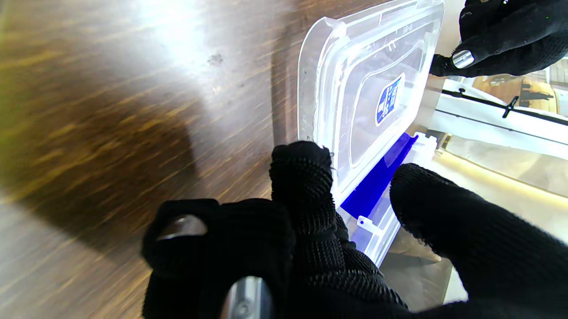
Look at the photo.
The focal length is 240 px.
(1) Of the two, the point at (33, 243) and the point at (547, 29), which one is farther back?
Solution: The point at (547, 29)
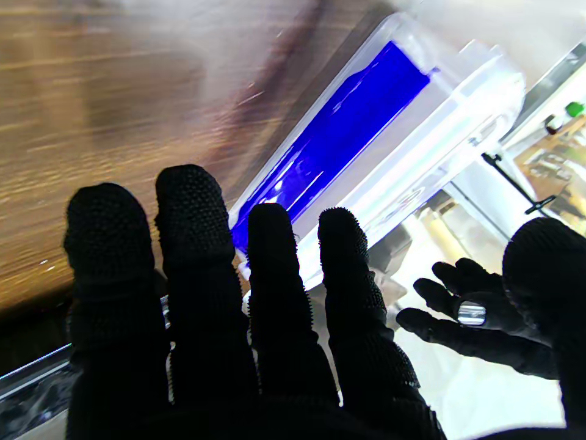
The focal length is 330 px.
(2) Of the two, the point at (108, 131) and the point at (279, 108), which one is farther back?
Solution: The point at (279, 108)
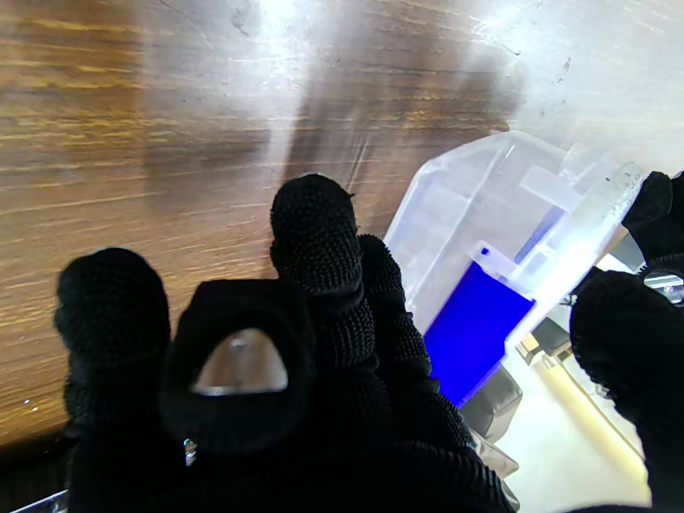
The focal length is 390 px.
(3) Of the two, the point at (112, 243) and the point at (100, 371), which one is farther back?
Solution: The point at (112, 243)
